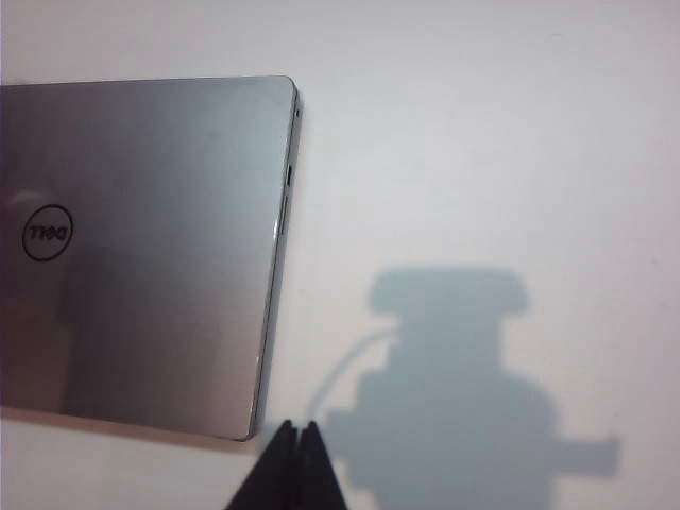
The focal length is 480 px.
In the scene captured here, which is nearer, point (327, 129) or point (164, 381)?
point (164, 381)

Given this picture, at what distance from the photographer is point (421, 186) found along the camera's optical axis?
0.994ft

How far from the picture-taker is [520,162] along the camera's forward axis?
11.57 inches

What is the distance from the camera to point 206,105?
324 mm

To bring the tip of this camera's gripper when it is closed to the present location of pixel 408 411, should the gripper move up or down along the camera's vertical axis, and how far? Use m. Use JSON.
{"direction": "down", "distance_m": 0.052}

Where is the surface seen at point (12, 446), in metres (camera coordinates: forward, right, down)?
(0.320, -0.221, 0.128)

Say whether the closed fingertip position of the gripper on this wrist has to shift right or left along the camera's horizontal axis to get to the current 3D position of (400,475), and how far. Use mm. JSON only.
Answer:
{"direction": "right", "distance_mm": 39}

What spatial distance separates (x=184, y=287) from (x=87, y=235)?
81 millimetres

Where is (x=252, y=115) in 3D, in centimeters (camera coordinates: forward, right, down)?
(31.5, -6.1, -9.0)

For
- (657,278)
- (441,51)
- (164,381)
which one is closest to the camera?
(657,278)

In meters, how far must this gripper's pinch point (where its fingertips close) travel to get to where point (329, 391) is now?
0.20

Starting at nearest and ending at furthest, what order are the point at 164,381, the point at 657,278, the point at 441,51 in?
1. the point at 657,278
2. the point at 164,381
3. the point at 441,51

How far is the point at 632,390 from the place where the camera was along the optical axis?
254mm

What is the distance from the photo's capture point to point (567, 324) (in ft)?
0.88

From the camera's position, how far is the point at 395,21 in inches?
13.13

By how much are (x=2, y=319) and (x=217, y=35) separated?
0.25 metres

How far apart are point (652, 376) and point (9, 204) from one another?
1.367ft

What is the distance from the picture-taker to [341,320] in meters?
0.29

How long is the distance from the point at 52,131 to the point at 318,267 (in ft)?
0.71

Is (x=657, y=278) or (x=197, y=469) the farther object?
(x=197, y=469)

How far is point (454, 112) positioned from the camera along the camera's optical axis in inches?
12.20

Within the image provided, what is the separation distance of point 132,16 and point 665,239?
1.330 ft

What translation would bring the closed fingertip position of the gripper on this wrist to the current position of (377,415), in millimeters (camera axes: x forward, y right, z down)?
(181, 27, 56)

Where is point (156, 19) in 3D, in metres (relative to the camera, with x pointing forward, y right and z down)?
(0.377, -0.147, -0.182)

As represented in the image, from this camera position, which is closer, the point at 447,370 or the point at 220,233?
the point at 447,370

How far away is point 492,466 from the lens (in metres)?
0.26

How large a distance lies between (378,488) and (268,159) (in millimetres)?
204
